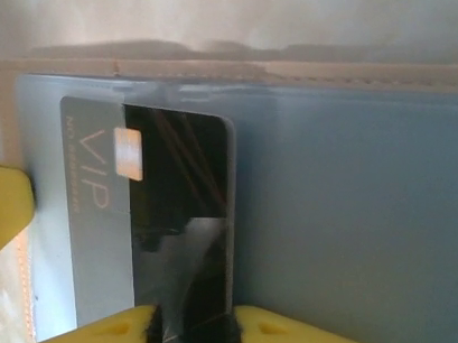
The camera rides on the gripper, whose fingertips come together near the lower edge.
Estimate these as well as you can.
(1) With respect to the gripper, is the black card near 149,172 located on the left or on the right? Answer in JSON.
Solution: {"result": "left"}
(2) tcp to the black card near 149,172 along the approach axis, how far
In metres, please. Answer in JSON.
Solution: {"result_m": 0.027}
